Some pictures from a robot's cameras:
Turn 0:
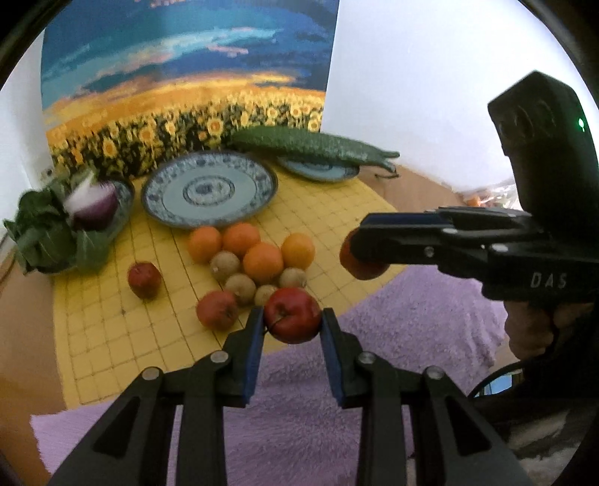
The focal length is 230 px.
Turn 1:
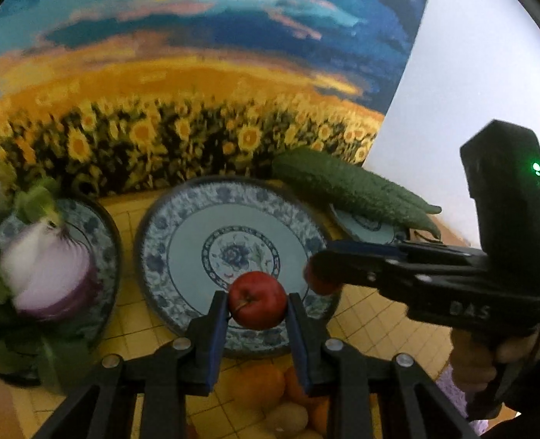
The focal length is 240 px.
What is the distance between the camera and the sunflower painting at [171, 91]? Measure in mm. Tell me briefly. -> 170 millimetres.
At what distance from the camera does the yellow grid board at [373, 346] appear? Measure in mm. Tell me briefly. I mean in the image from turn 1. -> That's 181 millimetres.
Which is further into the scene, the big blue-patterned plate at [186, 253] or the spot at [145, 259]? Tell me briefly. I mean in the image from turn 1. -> I'd go with the big blue-patterned plate at [186, 253].
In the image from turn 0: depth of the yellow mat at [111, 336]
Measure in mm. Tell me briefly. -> Around 143 millimetres.
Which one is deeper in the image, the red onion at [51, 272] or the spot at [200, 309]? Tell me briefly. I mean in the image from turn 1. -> Probably the spot at [200, 309].
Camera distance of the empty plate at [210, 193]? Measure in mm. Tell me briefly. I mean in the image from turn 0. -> About 271 millimetres from the camera.
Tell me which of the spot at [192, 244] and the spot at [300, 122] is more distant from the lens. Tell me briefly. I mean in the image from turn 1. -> I think the spot at [300, 122].
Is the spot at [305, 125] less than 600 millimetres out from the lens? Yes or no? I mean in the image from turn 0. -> yes
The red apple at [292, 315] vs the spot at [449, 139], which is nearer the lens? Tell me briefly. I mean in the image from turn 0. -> Going with the red apple at [292, 315].
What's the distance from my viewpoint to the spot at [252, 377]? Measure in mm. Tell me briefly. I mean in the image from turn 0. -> Somewhere near 75 millimetres.
